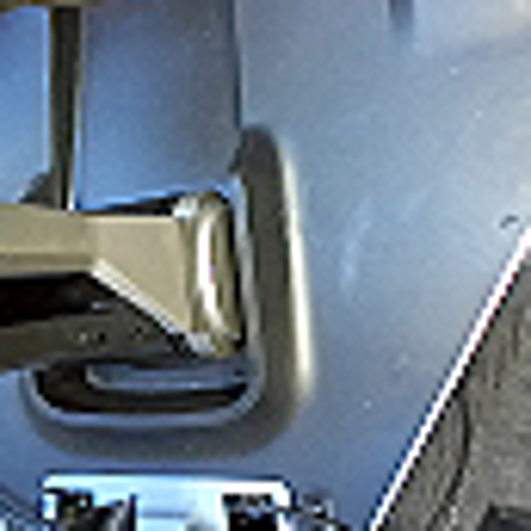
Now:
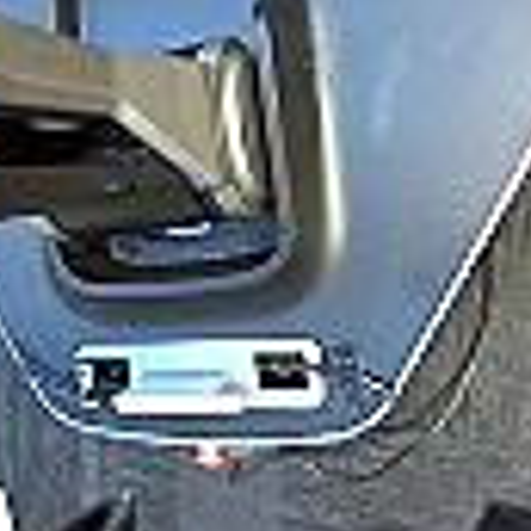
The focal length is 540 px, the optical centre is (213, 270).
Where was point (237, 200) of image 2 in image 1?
[206, 341]
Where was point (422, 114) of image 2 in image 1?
[386, 267]
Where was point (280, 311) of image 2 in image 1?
[249, 451]
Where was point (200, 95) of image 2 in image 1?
[175, 247]
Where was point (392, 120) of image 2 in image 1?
[359, 270]
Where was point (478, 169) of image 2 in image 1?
[440, 322]
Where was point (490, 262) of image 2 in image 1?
[465, 397]
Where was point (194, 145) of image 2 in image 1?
[166, 294]
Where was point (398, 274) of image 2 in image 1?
[366, 419]
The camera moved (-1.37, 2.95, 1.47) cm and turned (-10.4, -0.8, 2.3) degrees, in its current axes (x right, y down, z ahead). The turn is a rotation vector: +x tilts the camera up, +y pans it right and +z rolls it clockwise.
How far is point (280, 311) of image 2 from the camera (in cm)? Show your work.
Match in image 1: (249, 451)
Lens distortion: small
Corrected for the turn = (249, 451) rotated by (10.4, 0.8, -2.3) degrees = (260, 346)
Disparity in y = 346 - 311 = 35 px
Pixels from centre = 346 - 270 = 76 px
Depth = (focal length * move down - pixels from centre * move ahead) / disparity = (540 * 2.95 - 76 * 1.47) / 35 = (1593 - 111.72) / 35 = 1481.28 / 35 = 42.3 cm
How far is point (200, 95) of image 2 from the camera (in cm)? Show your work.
Match in image 1: (175, 247)
Lens distortion: small
Corrected for the turn = (175, 247) rotated by (10.4, 0.8, -2.3) degrees = (179, 148)
Disparity in y = 148 - 95 = 53 px
Pixels from centre = 148 - 270 = -122 px
Depth = (focal length * move down - pixels from centre * move ahead) / disparity = (540 * 2.95 - (-122) * 1.47) / 53 = (1593 - (-179.34)) / 53 = 1772.34 / 53 = 33.4 cm
